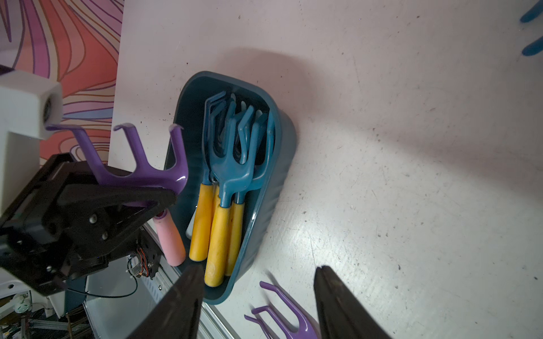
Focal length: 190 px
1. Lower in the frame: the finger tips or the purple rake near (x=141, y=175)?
The finger tips are lower in the frame.
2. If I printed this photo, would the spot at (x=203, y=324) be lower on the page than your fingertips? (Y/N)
Y.
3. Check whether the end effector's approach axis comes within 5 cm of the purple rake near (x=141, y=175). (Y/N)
N
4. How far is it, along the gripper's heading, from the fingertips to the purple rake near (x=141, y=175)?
I'd say 9.4 cm.
